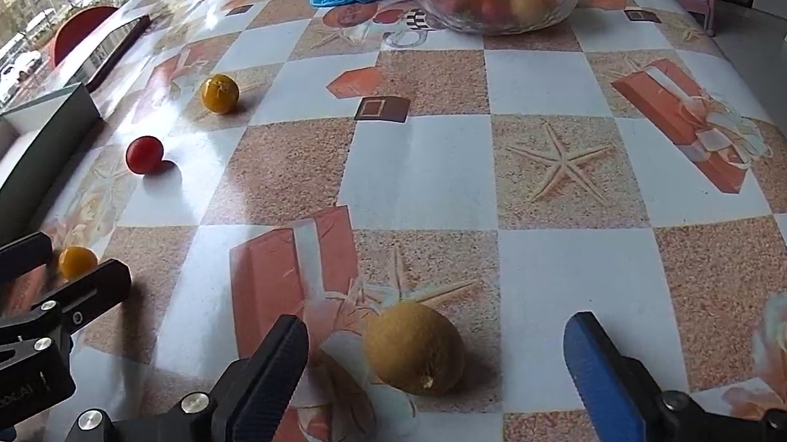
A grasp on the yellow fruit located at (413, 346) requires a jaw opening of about 2.9 centimeters.
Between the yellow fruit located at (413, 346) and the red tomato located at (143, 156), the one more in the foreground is the yellow fruit.
